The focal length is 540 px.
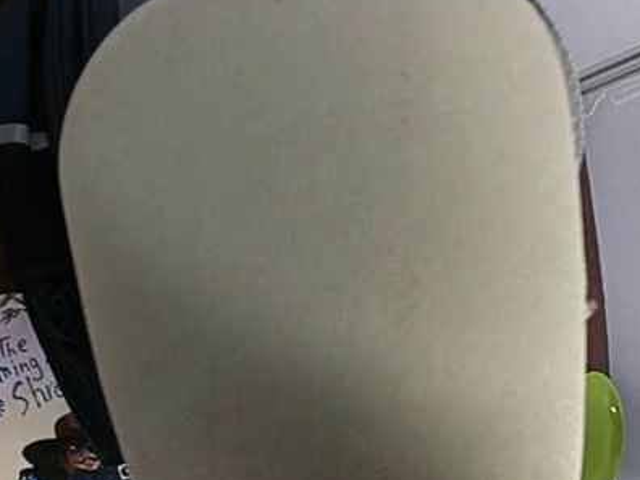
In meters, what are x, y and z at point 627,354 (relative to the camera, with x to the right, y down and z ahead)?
(0.428, 0.160, 0.663)

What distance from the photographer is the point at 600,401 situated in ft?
1.869

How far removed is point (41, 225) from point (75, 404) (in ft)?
0.294

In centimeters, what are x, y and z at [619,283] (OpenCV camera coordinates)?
(42.6, 6.1, 69.2)

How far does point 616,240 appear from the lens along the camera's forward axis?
707 millimetres

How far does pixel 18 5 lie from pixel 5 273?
0.150 meters

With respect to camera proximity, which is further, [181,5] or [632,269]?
[632,269]

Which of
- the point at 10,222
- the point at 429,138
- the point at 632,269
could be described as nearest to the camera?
the point at 429,138

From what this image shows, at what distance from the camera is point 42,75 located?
0.863ft

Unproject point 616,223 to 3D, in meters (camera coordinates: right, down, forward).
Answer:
(0.430, -0.027, 0.711)

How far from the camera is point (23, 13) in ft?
0.853

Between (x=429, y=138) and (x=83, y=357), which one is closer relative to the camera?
(x=429, y=138)

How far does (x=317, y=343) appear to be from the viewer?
0.057 meters

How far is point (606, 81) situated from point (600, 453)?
548mm

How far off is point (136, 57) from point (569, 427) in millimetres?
67

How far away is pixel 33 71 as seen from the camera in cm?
25.9

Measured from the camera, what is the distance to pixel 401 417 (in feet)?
0.187

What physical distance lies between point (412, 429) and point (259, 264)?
0.025 meters

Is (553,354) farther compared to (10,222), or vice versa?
(10,222)

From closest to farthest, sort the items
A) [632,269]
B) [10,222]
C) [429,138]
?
1. [429,138]
2. [10,222]
3. [632,269]

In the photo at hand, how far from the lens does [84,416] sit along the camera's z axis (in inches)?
9.70

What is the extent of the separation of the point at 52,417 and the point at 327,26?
0.288 meters

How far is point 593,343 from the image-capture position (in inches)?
23.81
